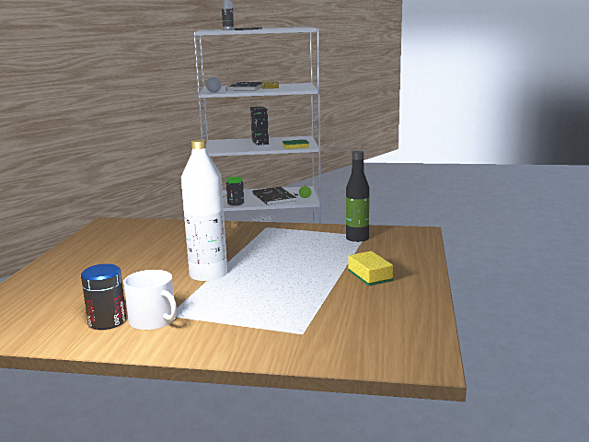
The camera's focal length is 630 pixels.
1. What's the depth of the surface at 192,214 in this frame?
1.38 metres
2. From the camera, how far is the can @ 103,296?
1.19 metres
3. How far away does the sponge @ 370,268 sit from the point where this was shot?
1.37 metres
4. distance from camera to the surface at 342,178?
5.44 metres
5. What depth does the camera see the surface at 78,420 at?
2.27 metres
